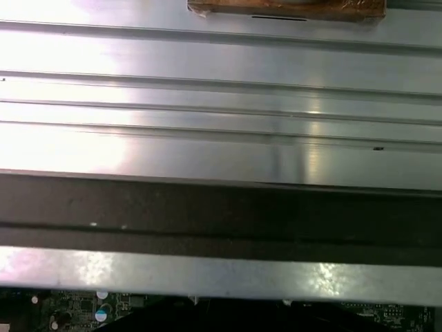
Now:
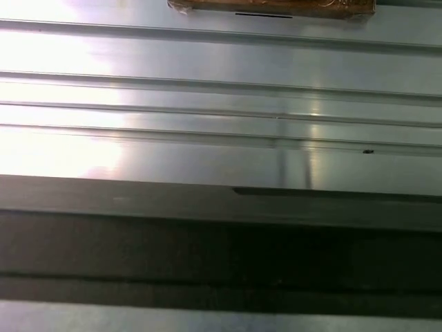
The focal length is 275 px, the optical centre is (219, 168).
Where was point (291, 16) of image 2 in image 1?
[305, 19]
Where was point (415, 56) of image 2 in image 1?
[423, 57]
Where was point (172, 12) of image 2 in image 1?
[191, 14]
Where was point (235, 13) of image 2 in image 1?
[252, 16]
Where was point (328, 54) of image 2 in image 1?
[340, 55]
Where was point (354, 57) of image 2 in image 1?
[365, 58]
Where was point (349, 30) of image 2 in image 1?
[361, 33]
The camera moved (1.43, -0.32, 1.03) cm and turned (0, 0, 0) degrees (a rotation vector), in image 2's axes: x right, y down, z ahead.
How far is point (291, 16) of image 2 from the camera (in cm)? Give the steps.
Same point in image 1: (305, 19)
Lens distortion: small
Corrected for the turn = (305, 19) rotated by (0, 0, 0) degrees = (305, 19)
Disparity in x = 305 - 291 = 14 px
Pixels from centre = 305 - 219 = 86 px
Depth = (focal length * move right - pixels from centre * move ahead) / disparity = (275 * 1.43 - 86 * 1.03) / 14 = (393.25 - 88.58) / 14 = 304.67 / 14 = 21.8 cm
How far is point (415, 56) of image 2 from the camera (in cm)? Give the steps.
Same point in image 1: (423, 57)
Lens distortion: small
Corrected for the turn = (423, 57) rotated by (0, 0, 0) degrees = (423, 57)
Disparity in x = 423 - 415 = 8 px, too small to triangulate
Depth: about 21.9 cm
